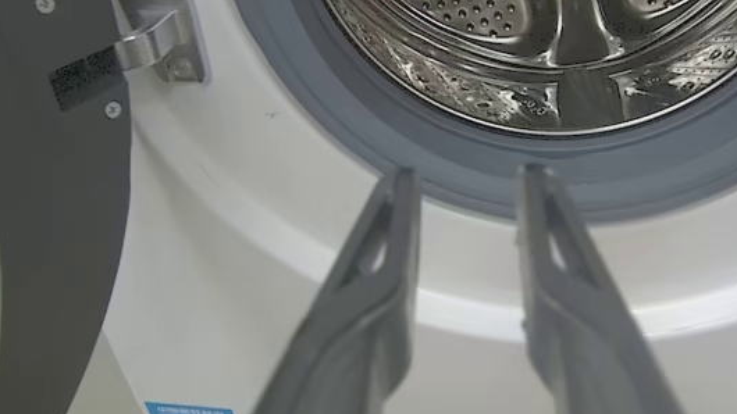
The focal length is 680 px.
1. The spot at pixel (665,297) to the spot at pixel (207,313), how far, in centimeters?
~29.6 centimeters.
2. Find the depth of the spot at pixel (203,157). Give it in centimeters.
~42.3 centimeters.
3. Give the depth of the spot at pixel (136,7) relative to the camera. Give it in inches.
~14.4 inches.
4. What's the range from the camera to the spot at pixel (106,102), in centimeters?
~33.7 centimeters.
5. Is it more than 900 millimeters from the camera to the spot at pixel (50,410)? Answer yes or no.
No.
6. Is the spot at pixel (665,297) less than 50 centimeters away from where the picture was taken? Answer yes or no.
Yes.
